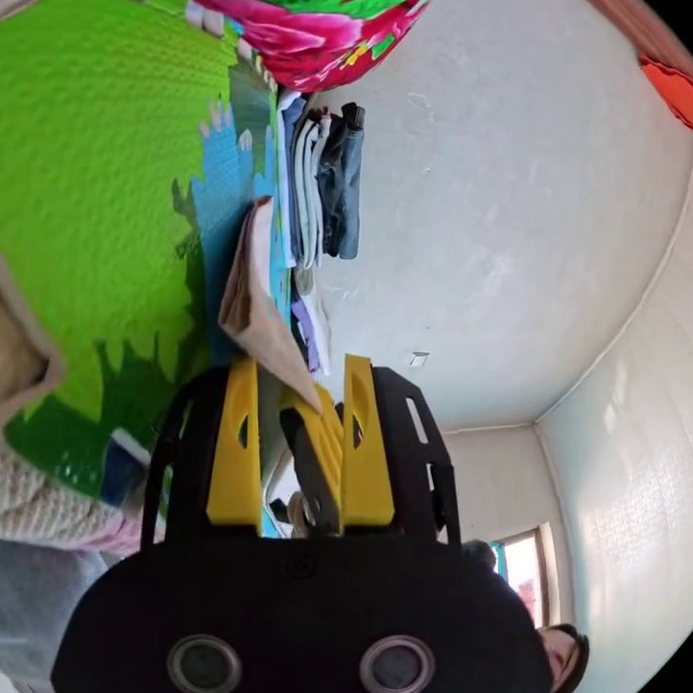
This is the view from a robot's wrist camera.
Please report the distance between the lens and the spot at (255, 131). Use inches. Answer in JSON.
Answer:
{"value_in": 9.0}
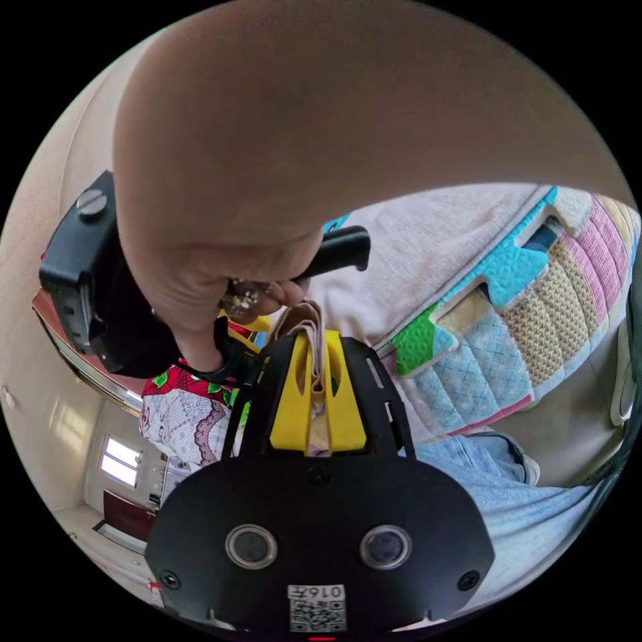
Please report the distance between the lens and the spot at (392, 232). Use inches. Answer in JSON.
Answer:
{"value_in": 9.0}
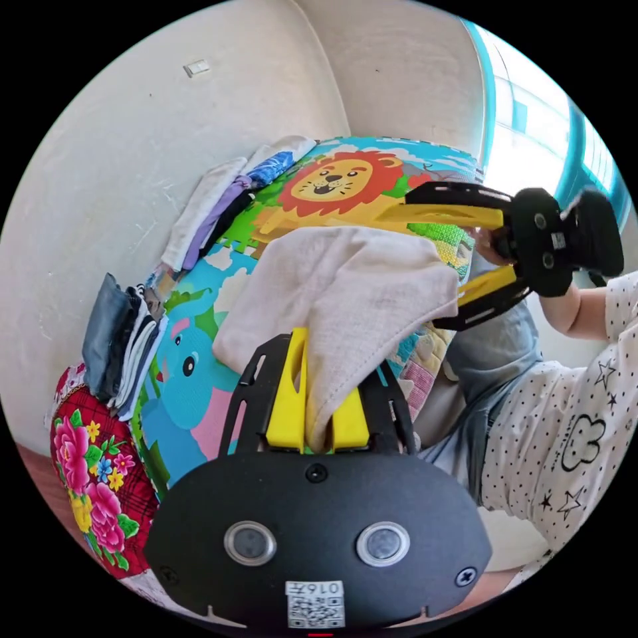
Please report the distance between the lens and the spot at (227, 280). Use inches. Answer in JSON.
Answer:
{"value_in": 18.2}
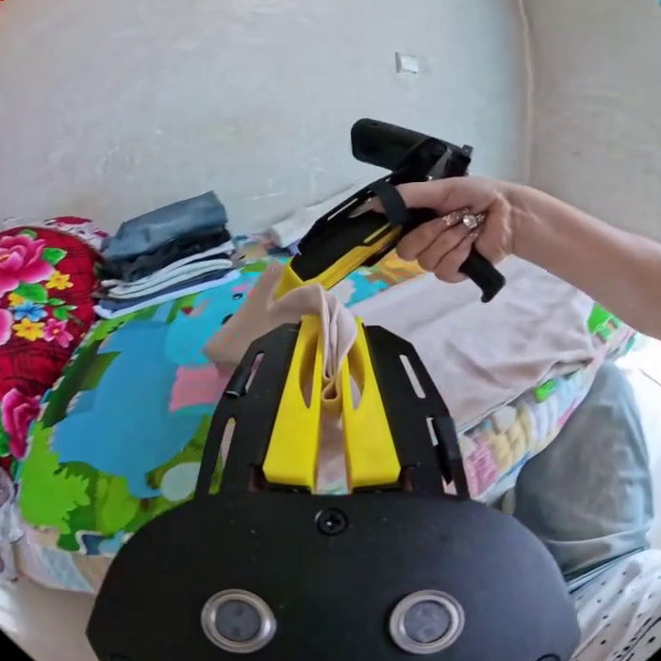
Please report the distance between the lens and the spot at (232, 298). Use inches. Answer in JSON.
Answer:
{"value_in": 24.5}
